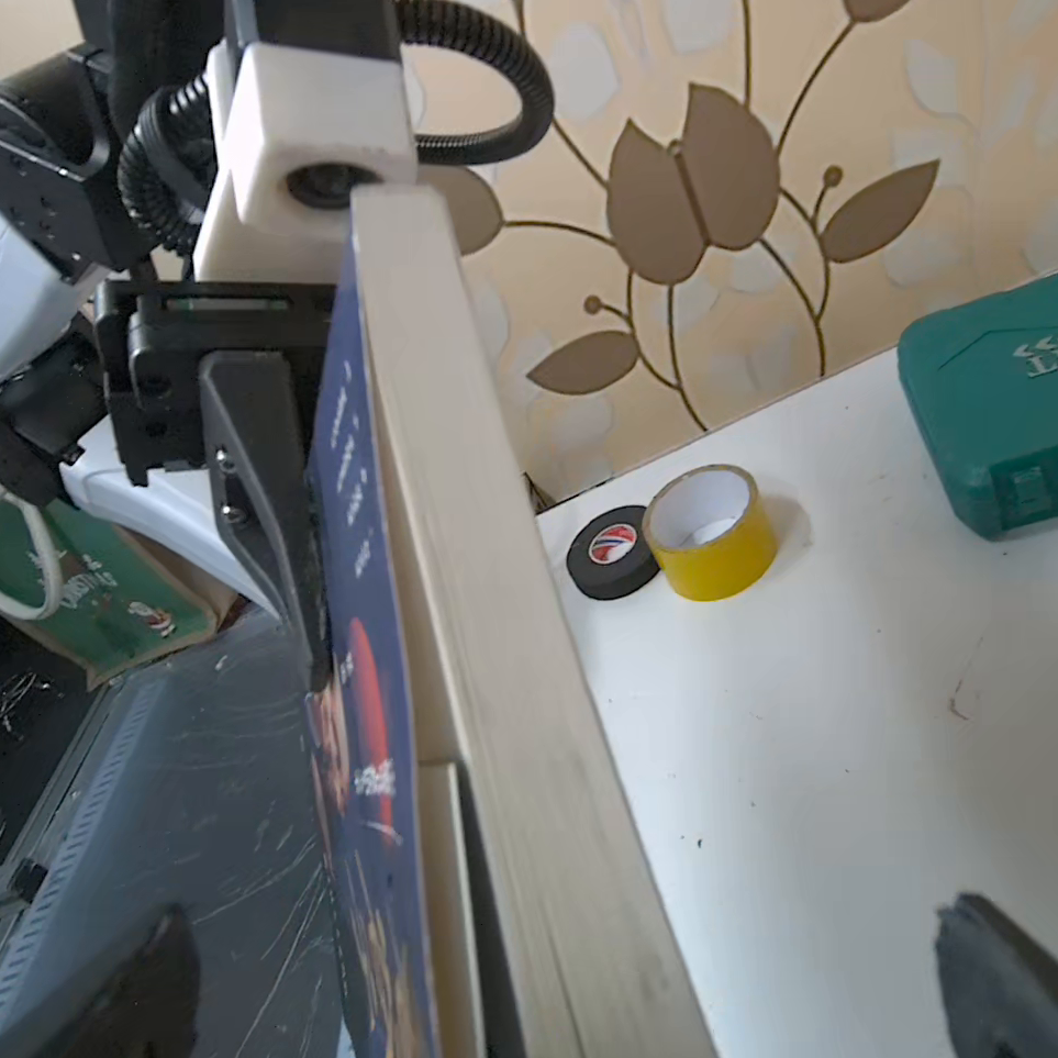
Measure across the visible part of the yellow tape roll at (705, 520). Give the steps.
True size ~ 10.2 cm
Edges: (687, 473), (732, 594)
Apparent size = sqrt((732 - 687)**2 + (594 - 473)**2) = 129 px
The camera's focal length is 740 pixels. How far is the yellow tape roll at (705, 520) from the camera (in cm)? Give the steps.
Depth = focal length * true size / apparent size = 740 * 10.2 / 129 = 58.5 cm
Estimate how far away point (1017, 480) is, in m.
0.444
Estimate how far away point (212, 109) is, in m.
0.184
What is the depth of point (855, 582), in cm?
49.7
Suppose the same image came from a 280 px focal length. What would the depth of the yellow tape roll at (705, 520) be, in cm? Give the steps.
Depth = focal length * true size / apparent size = 280 * 10.2 / 129 = 22.1 cm
